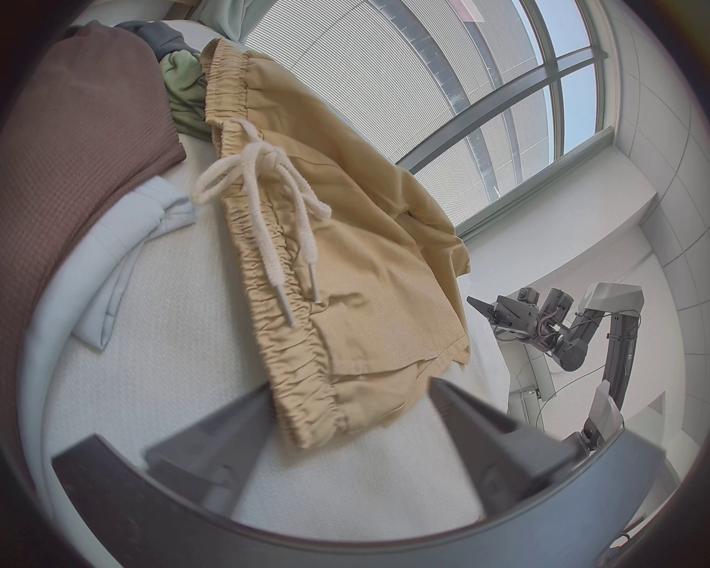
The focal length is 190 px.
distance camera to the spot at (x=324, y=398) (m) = 0.08
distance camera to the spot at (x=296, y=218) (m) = 0.11
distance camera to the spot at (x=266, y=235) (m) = 0.09
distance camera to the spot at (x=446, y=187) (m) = 1.44
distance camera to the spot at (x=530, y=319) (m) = 0.25
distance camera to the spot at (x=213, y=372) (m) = 0.06
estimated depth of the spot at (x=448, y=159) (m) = 1.21
